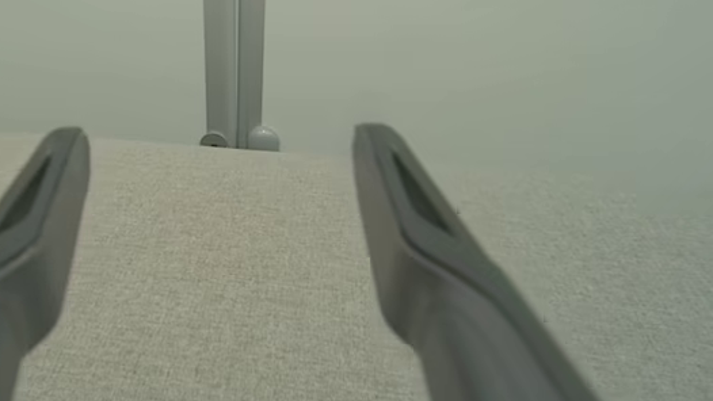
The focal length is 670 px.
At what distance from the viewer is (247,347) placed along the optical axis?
319 millimetres

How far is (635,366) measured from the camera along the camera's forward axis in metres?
0.351

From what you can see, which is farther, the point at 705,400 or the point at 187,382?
the point at 705,400

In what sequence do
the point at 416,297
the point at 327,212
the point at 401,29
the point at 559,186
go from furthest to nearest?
the point at 401,29 → the point at 559,186 → the point at 327,212 → the point at 416,297

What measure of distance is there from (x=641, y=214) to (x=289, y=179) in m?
0.224

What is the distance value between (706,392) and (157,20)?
0.620 meters

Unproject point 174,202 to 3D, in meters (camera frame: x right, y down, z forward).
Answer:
(-0.115, 0.003, 0.421)

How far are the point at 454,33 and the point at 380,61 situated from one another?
3.40 inches

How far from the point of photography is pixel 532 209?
47.0cm

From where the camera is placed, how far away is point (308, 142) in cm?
84.1

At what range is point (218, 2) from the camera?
74.0cm

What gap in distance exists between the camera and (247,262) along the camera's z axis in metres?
0.374

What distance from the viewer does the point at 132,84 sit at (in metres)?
0.785

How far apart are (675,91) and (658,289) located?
46.5cm

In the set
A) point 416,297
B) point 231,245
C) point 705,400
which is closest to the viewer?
point 416,297

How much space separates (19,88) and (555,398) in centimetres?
85.3

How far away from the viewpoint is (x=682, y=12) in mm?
758

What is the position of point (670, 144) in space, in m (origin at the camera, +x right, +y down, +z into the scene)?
(0.340, -0.067, 0.833)

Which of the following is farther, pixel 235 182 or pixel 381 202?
pixel 235 182

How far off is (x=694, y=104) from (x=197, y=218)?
2.029ft

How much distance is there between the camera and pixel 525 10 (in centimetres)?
75.6

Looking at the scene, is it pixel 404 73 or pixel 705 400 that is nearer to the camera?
pixel 705 400

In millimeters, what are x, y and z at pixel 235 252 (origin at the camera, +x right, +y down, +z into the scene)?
(-67, 30, 379)
